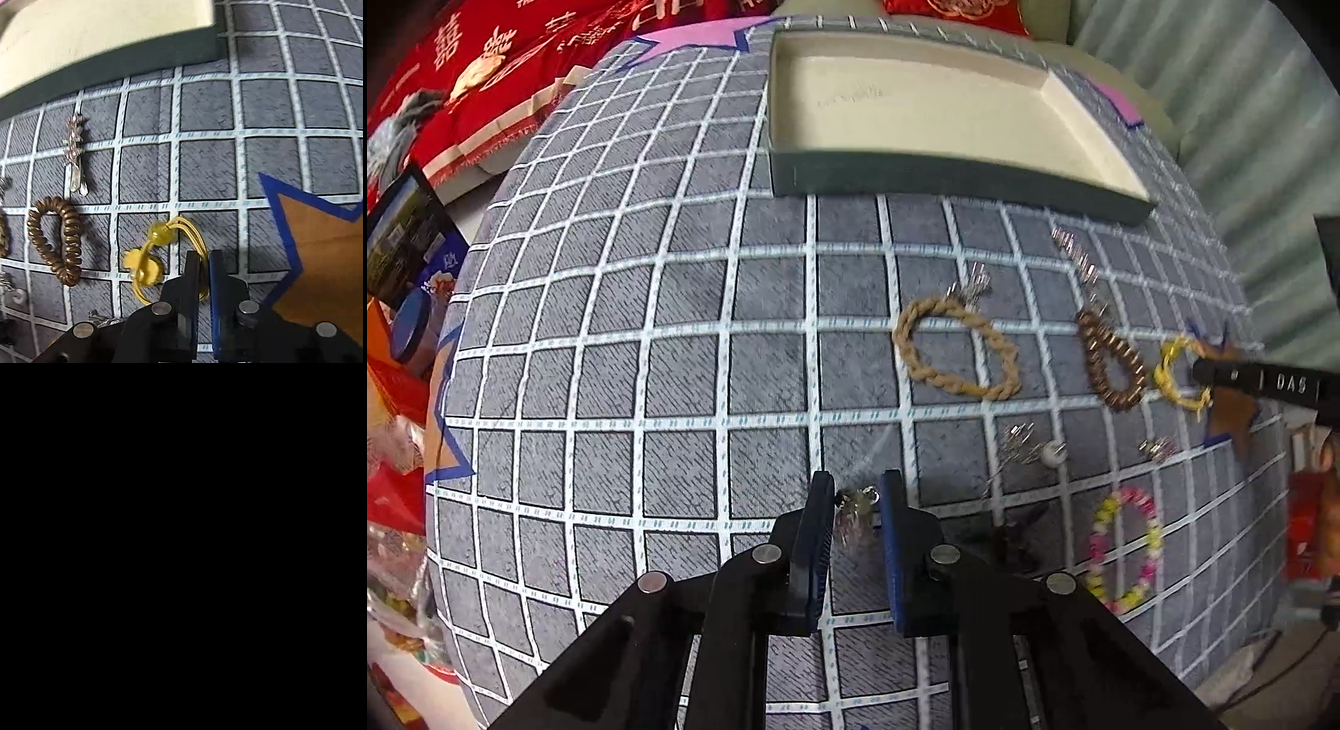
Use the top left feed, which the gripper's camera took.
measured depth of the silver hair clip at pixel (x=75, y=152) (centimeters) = 16.0
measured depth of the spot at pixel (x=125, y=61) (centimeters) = 15.5
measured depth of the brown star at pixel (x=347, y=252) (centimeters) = 12.2
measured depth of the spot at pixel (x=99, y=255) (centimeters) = 14.9
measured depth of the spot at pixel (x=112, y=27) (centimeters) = 18.8
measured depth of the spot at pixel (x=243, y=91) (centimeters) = 15.5
